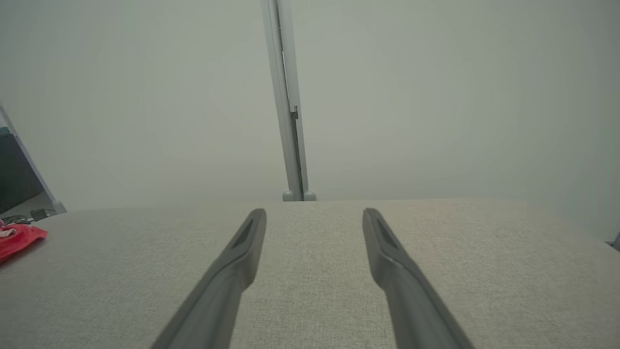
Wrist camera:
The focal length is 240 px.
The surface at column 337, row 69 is 23.7 cm above the table.
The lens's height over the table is 19.4 cm.
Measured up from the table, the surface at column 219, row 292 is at 14.4 cm.
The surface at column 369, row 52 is 26.8 cm above the table.
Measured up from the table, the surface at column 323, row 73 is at 22.8 cm.
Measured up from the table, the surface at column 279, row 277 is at 0.0 cm.
